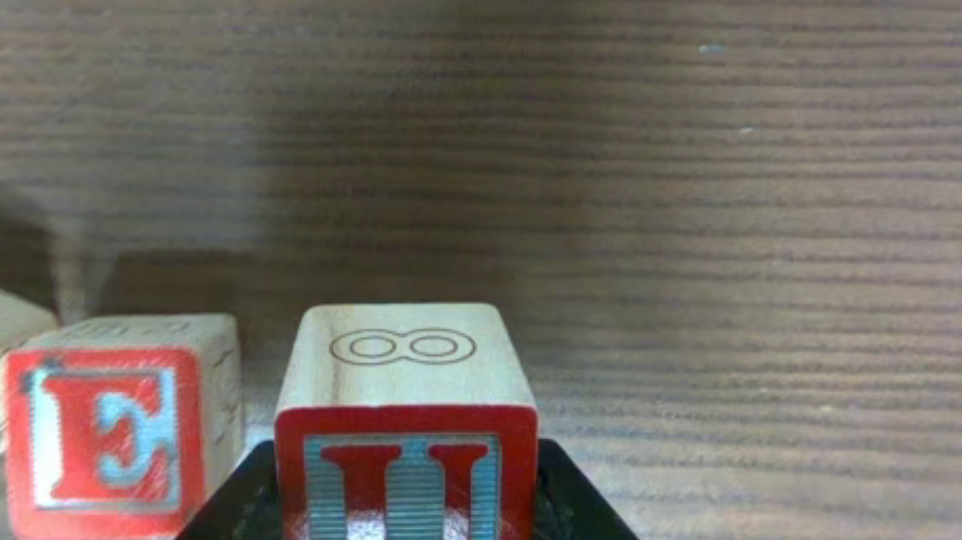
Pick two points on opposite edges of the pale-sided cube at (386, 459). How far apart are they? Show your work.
Actual span ≈ 2.8 cm
Edges: (279, 459), (534, 459)
Apparent span = 534 − 279 = 255 px
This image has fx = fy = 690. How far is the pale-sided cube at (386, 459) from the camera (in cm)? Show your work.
Depth = focal length × actual span / apparent span = 690 × 2.8 / 255 = 7.6 cm
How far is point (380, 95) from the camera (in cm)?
13.2
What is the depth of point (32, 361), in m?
0.104
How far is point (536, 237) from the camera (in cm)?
13.5
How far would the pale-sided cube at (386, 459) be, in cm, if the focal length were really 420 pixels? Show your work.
Depth = focal length × actual span / apparent span = 420 × 2.8 / 255 = 4.6 cm
